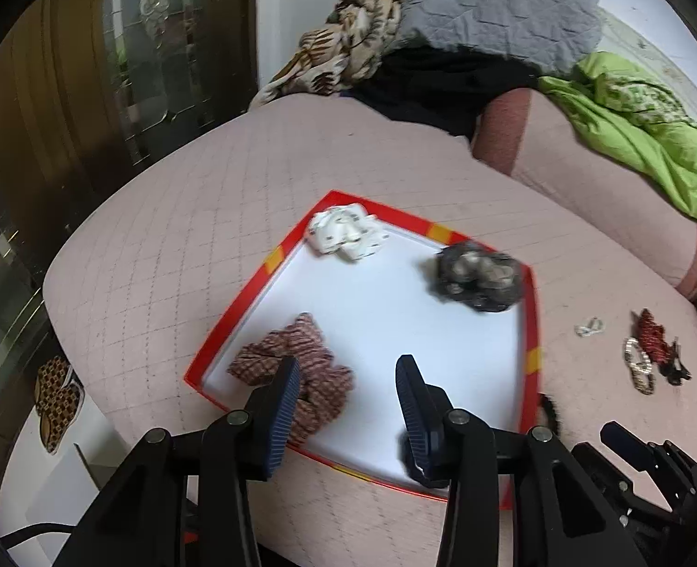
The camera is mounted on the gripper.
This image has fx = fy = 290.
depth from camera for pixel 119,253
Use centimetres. Around 29.0 cm.
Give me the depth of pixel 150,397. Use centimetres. Around 19.2 cm.
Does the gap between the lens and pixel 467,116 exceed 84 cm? No.
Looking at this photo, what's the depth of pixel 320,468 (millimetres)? Around 176 mm.
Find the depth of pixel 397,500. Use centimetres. Around 16.2 cm.
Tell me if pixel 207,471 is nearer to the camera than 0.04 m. No.
